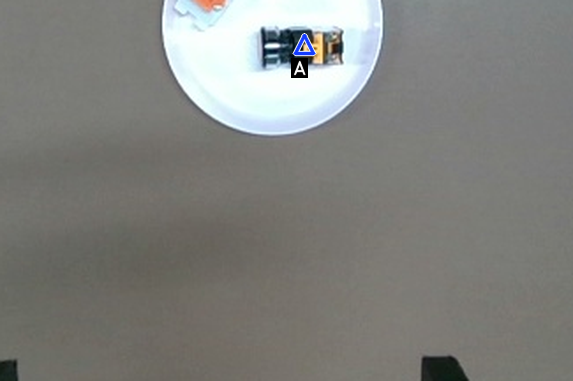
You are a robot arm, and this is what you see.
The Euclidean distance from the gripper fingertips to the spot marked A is 410 mm.
